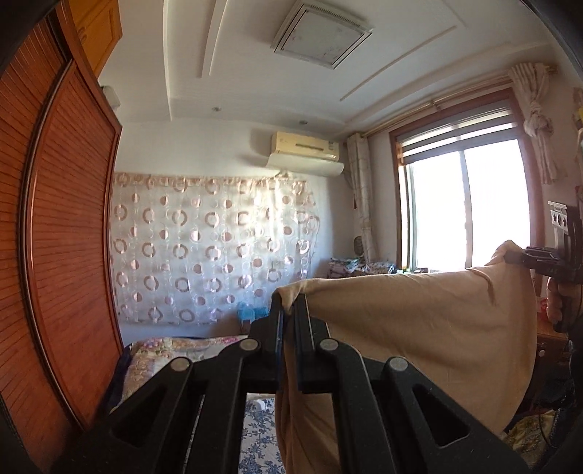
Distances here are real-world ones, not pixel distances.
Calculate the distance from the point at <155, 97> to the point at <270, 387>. Roughly 2.25m.
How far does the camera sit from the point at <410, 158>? The depth is 1.96m.
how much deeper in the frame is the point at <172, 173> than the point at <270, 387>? 1.80m.
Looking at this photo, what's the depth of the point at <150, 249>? I'd say 1.78m.
